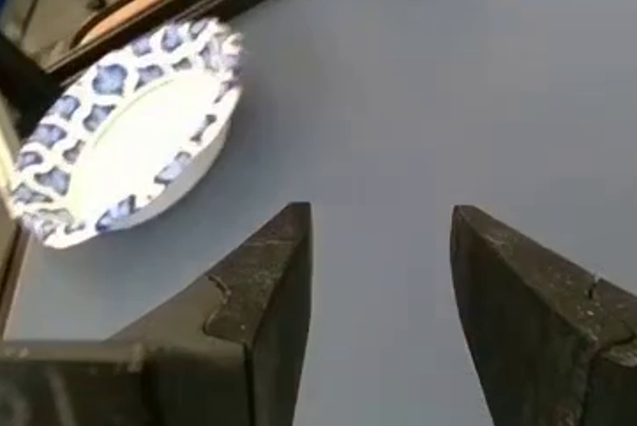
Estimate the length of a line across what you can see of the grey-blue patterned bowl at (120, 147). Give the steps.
Real size ≈ 17.8 cm
Edges: (33, 234), (234, 33)
Size in the image = √((234 - 33)² + (234 - 33)²) = 284 px
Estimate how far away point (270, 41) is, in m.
0.46
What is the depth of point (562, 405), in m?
0.07
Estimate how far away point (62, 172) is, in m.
0.42
